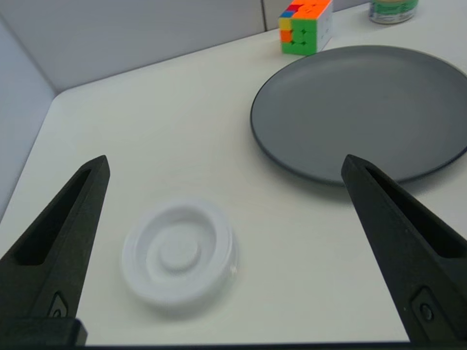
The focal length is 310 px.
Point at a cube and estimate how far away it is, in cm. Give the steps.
Position in the image: (306, 16)
Edges: (278, 27), (331, 27)
Apparent span = 331 - 278 = 53 px
Real span ≈ 7.5 cm
Distance = focal length * real span / apparent span = 310 * 7.5 / 53 = 43.9 cm
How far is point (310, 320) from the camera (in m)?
0.239
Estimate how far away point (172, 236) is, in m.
0.300
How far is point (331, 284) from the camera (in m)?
0.251
